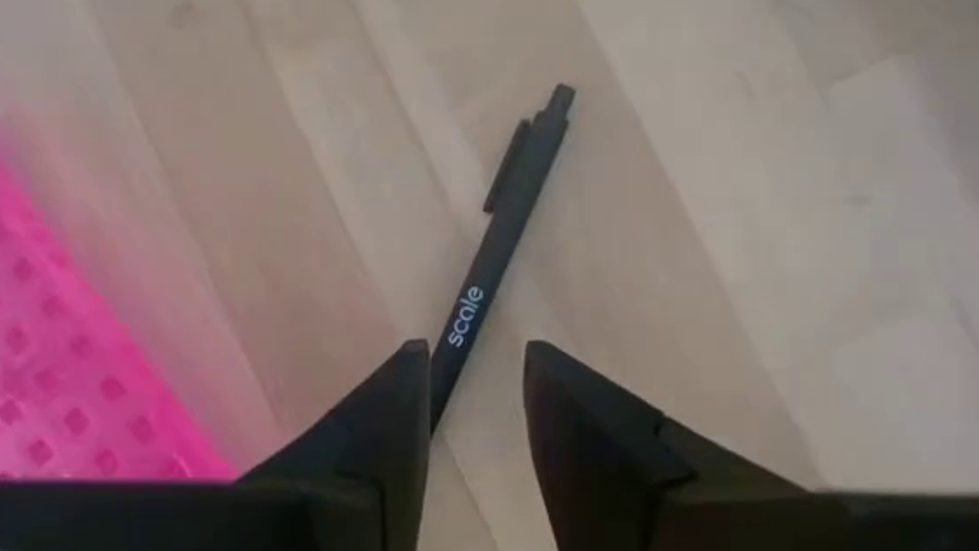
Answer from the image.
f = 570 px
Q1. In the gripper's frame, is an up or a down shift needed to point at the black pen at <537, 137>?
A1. up

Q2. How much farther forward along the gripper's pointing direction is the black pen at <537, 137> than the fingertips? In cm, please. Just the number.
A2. 7.2

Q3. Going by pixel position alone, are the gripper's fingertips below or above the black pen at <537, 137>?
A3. below

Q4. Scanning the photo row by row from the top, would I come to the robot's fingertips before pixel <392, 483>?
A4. yes

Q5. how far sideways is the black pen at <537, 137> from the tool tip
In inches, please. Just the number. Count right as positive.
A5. 0.9

